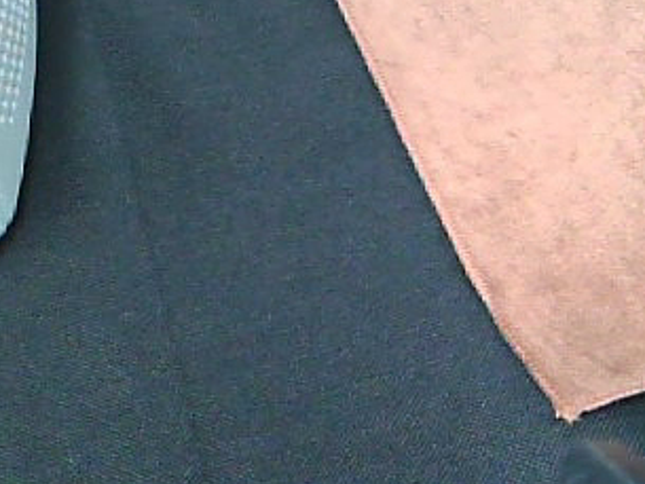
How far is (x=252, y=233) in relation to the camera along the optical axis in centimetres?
43.0

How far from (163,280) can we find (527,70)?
20.0 centimetres

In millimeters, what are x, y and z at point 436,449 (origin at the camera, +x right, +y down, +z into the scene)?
(39, 71, 363)

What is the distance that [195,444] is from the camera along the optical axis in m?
0.365

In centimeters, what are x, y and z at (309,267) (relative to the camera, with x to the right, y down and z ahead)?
(-0.5, 1.0, 41.7)

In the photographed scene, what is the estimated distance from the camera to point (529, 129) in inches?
18.39

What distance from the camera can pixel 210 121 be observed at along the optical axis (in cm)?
47.4

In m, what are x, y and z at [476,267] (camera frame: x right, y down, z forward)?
(0.060, 0.010, 0.416)

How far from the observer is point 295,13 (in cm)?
52.1

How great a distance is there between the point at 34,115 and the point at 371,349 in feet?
0.670

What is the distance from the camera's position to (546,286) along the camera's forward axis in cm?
41.1

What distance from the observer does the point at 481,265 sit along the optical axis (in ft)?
1.368

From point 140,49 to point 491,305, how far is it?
0.222 m

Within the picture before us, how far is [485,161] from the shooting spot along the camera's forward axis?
0.455 metres

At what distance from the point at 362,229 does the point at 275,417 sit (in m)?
0.094

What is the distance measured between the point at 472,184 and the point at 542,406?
0.111 m

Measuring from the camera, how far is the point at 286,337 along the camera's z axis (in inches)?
15.55

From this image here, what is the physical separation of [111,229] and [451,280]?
0.466 feet
